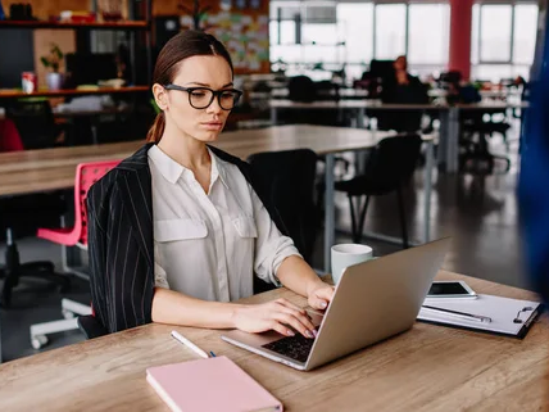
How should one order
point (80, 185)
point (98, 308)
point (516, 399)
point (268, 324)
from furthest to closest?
point (80, 185)
point (98, 308)
point (268, 324)
point (516, 399)

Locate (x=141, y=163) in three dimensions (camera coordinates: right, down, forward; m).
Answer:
(-0.34, -0.11, 1.97)

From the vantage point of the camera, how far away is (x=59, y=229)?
13.4 feet

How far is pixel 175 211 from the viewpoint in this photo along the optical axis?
2015 mm

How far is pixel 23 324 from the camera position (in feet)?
13.7

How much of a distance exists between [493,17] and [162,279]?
1661 centimetres

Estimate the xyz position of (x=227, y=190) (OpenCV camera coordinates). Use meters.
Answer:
(-0.13, -0.04, 2.14)

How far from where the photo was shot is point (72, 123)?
273 inches

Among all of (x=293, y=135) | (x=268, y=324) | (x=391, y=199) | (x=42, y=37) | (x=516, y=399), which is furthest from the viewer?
(x=42, y=37)

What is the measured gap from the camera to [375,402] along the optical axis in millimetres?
1299

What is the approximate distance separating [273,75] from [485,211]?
5.85 meters

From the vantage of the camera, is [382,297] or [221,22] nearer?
[382,297]

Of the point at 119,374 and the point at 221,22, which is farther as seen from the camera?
the point at 221,22

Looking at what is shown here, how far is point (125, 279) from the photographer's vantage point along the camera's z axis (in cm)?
184

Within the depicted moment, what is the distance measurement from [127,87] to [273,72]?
19.4ft

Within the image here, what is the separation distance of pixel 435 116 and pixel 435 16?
6.74m

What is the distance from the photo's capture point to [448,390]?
1.35 m

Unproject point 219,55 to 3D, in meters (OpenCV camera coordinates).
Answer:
(-0.15, -0.40, 2.05)

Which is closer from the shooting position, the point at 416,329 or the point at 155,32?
the point at 416,329

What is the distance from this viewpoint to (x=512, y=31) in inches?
675

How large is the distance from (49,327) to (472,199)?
16.2 feet

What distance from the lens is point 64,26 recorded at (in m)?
6.05

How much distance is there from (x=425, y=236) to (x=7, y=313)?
3.07 metres
